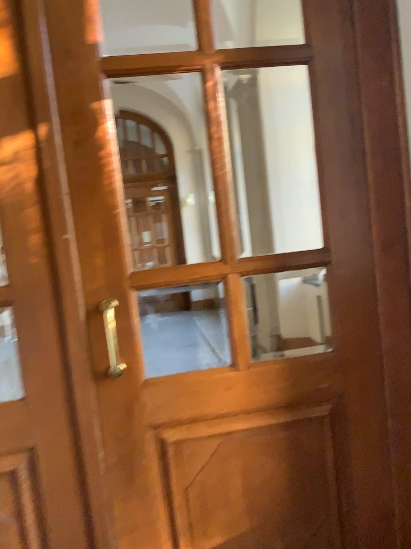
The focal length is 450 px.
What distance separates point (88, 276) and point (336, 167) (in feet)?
3.06

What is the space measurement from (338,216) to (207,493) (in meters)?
1.08

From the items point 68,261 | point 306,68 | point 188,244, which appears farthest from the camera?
point 188,244

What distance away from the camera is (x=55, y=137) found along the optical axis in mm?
1436

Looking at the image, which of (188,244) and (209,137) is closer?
(209,137)

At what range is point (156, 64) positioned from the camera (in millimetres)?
1495

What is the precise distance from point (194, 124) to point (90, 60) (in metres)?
1.00

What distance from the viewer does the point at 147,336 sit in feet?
5.23

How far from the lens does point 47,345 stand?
1.48m

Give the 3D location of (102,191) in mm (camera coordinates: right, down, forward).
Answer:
(-334, -254, 1490)

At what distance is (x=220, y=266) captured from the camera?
1.57m

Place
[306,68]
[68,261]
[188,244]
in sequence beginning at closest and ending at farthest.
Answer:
[68,261] → [306,68] → [188,244]

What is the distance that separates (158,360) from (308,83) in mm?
1091

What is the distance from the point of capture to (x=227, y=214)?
5.13 ft

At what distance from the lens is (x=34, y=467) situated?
4.93ft

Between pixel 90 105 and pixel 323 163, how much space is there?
812 millimetres

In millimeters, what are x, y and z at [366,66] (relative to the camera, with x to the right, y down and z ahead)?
(557, -696, 1569)

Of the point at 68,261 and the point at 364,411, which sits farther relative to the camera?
the point at 364,411

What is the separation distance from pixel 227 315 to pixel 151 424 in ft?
1.49

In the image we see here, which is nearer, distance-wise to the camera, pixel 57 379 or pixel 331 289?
pixel 57 379

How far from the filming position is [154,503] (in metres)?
1.59

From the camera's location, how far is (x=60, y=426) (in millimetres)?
1500

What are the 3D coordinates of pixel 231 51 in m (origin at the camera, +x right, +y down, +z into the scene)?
(0.09, -0.73, 1.54)
